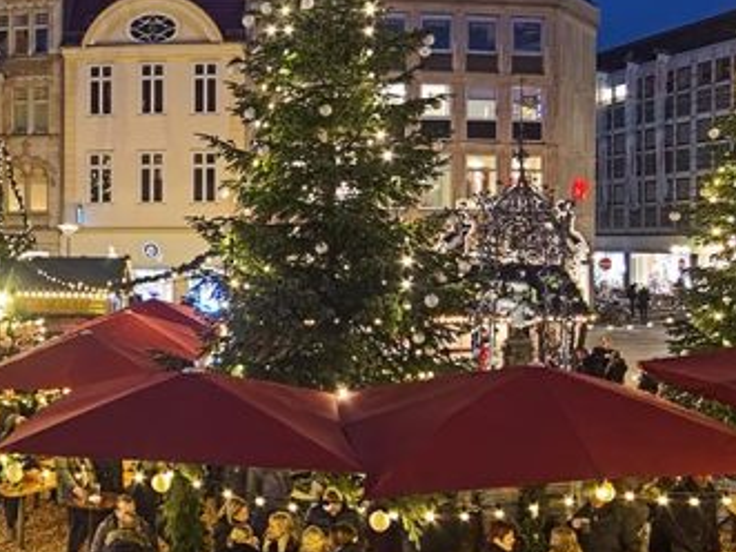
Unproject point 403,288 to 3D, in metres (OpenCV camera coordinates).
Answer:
(0.40, 0.17, 15.55)

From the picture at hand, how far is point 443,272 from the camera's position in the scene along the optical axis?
640 inches

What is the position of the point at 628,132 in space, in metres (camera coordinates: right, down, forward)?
(15.89, -9.05, 78.60)

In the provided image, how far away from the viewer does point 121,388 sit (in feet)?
34.5

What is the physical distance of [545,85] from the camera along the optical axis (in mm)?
48497

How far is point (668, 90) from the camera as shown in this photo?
74.5m

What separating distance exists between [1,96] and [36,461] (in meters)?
32.1

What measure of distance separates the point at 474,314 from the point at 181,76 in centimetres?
2679

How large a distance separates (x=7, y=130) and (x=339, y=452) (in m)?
36.9

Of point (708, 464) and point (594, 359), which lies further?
point (594, 359)

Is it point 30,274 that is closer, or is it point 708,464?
point 708,464

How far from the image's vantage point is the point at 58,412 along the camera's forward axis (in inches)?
399

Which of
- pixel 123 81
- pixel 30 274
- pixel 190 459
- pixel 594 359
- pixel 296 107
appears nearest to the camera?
pixel 190 459

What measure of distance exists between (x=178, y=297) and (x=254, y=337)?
25171 millimetres

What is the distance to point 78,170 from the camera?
42.8 m

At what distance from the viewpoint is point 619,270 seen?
7005 centimetres

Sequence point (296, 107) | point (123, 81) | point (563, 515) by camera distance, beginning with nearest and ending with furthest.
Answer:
point (563, 515) < point (296, 107) < point (123, 81)

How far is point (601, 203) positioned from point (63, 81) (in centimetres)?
4899

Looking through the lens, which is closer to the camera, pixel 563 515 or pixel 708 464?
pixel 708 464

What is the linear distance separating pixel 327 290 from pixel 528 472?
6.77 m

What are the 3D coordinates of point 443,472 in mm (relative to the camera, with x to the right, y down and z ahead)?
(525, 1474, 8820)

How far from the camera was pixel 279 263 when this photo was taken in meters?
15.2

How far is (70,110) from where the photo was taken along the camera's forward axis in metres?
42.7
